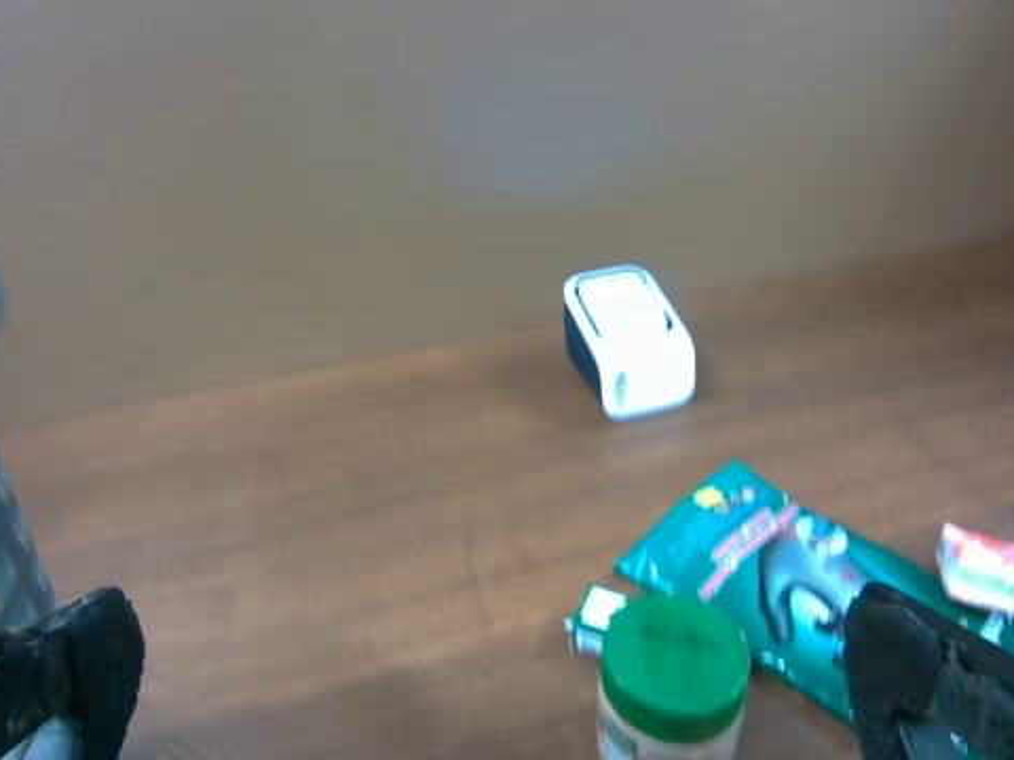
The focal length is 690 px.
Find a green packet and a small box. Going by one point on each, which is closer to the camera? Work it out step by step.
Green packet: at (740, 549), depth ≈ 43.2 cm
Small box: at (628, 338), depth ≈ 58.2 cm
Comparison: 43.2 < 58.2
Closer: green packet
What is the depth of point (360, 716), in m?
0.383
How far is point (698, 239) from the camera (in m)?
0.749
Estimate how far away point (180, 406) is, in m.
0.670
